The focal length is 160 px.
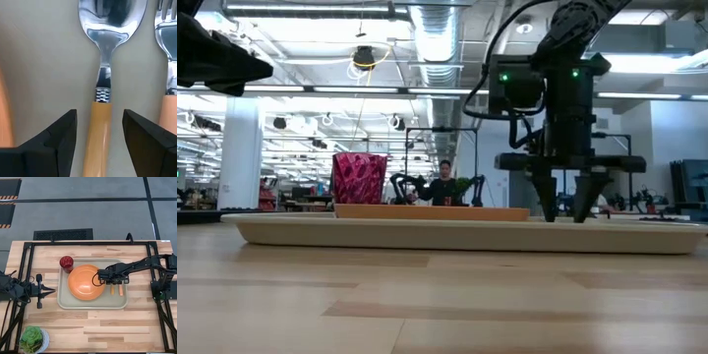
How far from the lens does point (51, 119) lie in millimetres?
124

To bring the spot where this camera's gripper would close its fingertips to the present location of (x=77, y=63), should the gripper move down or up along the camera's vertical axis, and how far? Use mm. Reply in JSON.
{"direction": "up", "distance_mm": 37}

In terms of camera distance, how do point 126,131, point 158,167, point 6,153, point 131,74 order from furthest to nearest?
point 131,74 > point 126,131 > point 158,167 > point 6,153

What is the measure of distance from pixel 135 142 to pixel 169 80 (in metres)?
0.058

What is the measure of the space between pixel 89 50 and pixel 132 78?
38 millimetres

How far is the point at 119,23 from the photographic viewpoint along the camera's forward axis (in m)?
0.109

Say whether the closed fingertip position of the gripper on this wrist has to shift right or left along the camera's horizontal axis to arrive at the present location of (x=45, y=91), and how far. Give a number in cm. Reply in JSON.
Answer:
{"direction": "left", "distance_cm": 3.9}

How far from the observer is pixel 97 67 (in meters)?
0.117

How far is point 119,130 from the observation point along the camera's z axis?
12.7 centimetres

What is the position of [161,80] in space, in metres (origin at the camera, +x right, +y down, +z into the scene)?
(0.054, -0.006, 0.119)

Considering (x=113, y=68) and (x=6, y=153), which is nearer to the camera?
(x=6, y=153)

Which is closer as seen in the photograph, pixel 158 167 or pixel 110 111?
pixel 158 167

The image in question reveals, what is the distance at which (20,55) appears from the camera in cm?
11.5

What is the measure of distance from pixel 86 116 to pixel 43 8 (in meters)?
0.084

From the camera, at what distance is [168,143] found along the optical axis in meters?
0.064

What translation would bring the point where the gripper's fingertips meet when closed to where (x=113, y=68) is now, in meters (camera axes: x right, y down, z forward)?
(0.012, -0.034, 0.008)

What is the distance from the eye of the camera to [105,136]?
11.8 cm

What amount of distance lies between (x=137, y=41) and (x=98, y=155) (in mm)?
87

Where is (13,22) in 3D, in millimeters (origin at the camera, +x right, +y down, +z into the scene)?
(-53, -46, 110)

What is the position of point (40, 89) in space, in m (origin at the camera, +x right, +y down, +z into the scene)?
(-0.037, 0.001, 0.119)

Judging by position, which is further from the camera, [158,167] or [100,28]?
[100,28]

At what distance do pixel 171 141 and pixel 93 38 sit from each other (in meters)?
0.079

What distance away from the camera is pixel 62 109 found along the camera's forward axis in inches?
4.83

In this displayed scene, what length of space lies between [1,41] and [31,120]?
0.062 metres

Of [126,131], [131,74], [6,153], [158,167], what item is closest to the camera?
[6,153]

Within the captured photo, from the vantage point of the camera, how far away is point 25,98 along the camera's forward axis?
121 mm

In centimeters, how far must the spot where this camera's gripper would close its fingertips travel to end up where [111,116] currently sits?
1.8
